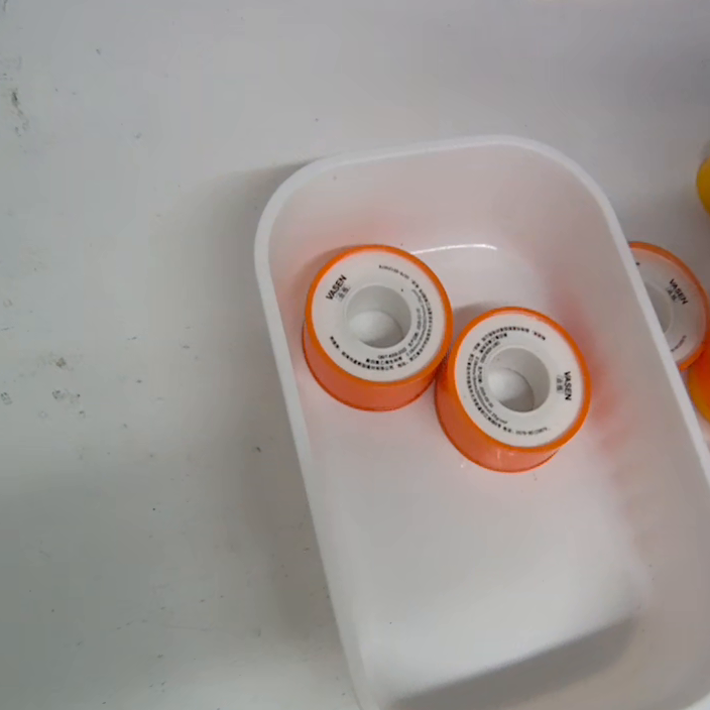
**To pick up the orange sealing tape spool located at (510, 387), how wide is it across? I need it in mm.**
75

**How far into the scene is the orange sealing tape spool located at (510, 387), counting from the camera? I need it in mm.**
345

**Estimate the true distance between the white storage box located at (544, 614) and the orange sealing tape spool located at (510, 387). I need it in mm.**
106

